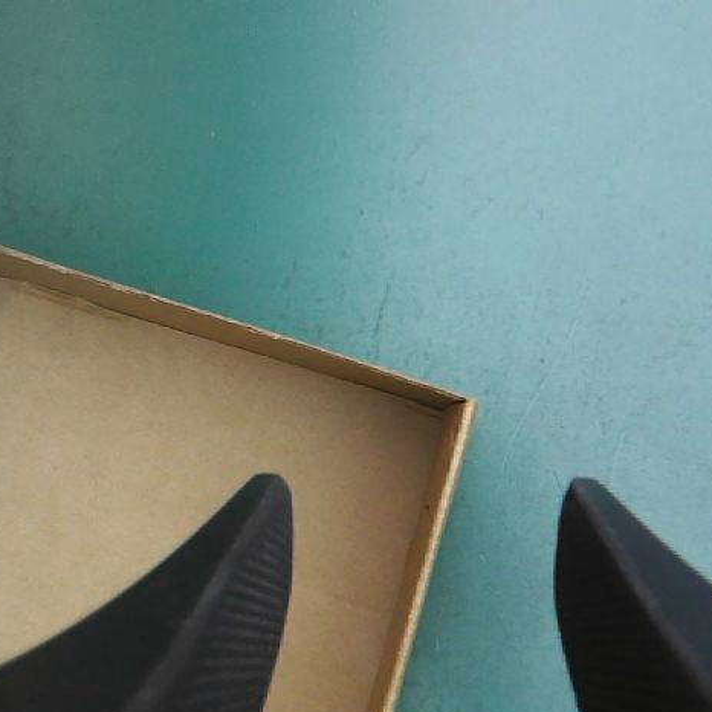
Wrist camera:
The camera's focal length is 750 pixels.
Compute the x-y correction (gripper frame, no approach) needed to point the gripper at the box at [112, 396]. 5.7 inches to the left / 3.2 inches down.
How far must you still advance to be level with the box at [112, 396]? 8.6 inches.
